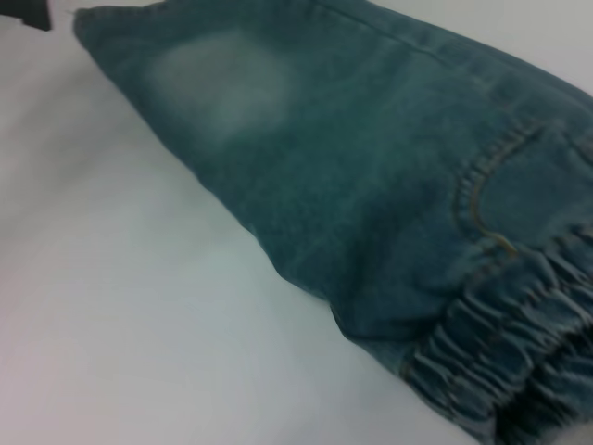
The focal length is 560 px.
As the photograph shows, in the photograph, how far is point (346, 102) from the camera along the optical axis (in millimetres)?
341

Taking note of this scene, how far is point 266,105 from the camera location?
36.5 centimetres

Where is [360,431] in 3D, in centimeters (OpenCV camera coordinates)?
(2.4, 8.6, 23.4)

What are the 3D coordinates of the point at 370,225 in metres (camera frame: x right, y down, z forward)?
(0.032, 0.001, 0.268)

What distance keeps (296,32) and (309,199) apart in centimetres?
17.4

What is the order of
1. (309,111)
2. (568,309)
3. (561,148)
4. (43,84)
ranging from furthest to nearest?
1. (43,84)
2. (309,111)
3. (561,148)
4. (568,309)

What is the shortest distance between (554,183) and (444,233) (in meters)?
0.053

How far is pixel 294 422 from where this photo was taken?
24.6cm

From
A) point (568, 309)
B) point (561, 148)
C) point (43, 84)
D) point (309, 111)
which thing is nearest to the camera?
point (568, 309)

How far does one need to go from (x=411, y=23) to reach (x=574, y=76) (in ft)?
0.350

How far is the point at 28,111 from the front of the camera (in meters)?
0.509

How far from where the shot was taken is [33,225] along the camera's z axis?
0.400 meters

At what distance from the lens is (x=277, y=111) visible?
357mm

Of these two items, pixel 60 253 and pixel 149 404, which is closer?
pixel 149 404

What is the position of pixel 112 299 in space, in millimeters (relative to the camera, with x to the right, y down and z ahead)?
(-111, 44, 328)

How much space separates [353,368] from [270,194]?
0.111m

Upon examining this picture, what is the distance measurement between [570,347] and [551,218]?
6.9cm

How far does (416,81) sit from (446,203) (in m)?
0.101

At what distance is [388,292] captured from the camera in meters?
0.237

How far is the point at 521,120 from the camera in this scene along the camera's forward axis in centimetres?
27.6

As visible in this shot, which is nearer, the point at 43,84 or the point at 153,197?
the point at 153,197

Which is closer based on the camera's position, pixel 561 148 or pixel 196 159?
pixel 561 148

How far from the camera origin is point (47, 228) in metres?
0.392
